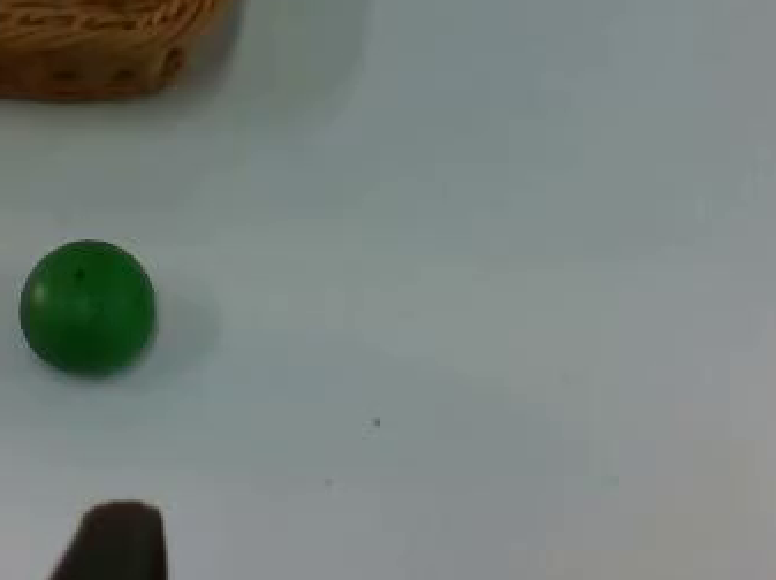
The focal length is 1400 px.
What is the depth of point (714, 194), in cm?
49.4
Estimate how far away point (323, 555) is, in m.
0.41
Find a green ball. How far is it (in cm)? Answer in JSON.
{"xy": [88, 309], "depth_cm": 43.7}
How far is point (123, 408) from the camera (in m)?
0.45
